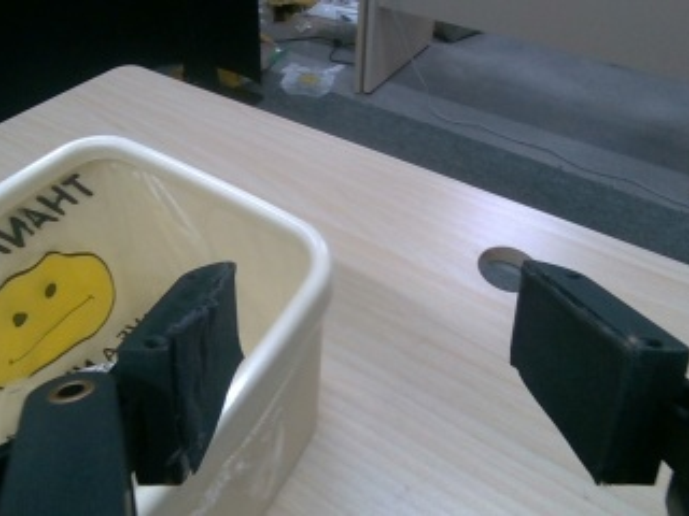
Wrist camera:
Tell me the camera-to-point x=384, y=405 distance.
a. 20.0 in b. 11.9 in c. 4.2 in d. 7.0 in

b. 11.9 in

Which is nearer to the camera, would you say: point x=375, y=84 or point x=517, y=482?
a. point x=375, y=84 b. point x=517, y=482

b. point x=517, y=482

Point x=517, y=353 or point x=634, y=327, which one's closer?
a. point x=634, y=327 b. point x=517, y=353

a. point x=634, y=327

